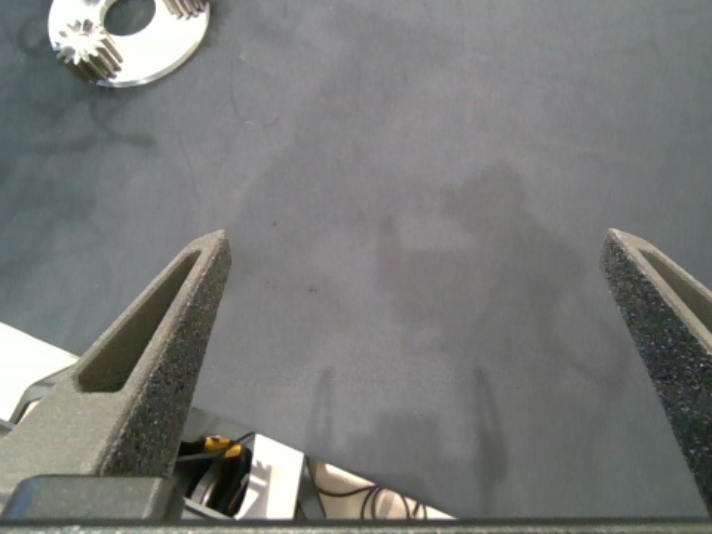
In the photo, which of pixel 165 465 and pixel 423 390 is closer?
pixel 165 465

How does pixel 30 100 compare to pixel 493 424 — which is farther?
pixel 30 100

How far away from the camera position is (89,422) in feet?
0.239

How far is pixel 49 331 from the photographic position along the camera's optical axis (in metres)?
0.356

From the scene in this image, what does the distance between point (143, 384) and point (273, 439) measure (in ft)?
0.868

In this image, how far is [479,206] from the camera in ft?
1.158

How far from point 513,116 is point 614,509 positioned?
0.283 meters

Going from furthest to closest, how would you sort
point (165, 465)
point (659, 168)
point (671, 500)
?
1. point (659, 168)
2. point (671, 500)
3. point (165, 465)

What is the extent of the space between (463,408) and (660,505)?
13.5 cm

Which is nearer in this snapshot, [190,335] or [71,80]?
[190,335]

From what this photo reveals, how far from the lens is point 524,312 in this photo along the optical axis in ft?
1.087

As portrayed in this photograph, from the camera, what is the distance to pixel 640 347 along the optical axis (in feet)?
0.348

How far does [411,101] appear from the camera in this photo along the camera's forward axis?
0.379 metres

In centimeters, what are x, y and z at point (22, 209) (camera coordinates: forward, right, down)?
(38.3, -26.0, -4.5)

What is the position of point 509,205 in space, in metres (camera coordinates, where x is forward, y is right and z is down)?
(0.351, 0.113, -0.045)

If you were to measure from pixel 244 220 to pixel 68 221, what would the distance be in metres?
0.138

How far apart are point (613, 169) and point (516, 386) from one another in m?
0.178

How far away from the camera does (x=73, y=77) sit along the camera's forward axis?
1.346 feet

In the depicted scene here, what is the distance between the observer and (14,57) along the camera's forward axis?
1.378 ft

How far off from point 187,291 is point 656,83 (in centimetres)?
40.7

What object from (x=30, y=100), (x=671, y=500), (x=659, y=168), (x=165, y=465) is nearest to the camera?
(x=165, y=465)

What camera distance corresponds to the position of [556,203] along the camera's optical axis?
1.145 feet

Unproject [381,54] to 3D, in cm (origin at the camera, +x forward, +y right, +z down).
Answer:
(39.2, 2.1, -17.4)
